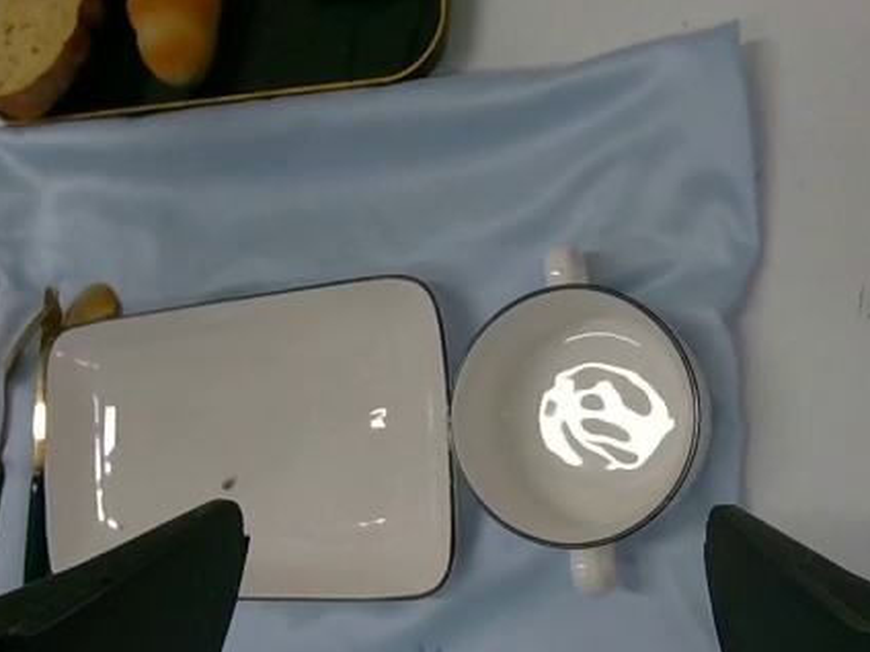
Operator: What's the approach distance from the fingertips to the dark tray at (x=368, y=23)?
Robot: 34.6 centimetres
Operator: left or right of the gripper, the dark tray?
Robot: left
